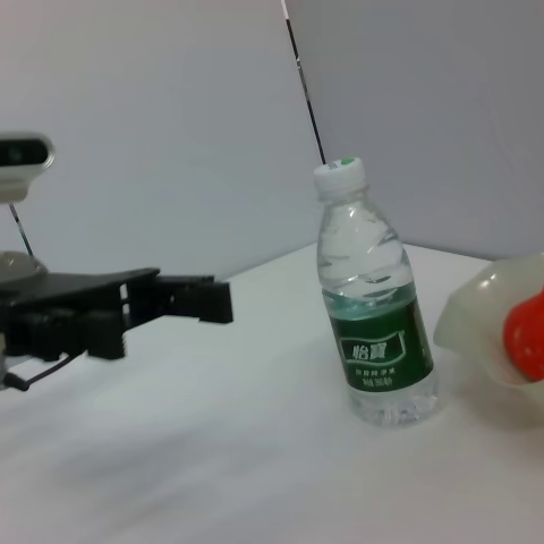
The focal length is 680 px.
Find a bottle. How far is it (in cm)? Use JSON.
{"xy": [363, 265], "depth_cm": 43.4}
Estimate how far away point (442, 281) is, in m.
0.682
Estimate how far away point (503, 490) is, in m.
0.377
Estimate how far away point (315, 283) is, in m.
0.789
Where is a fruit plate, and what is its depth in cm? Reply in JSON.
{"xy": [469, 329], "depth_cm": 47.6}
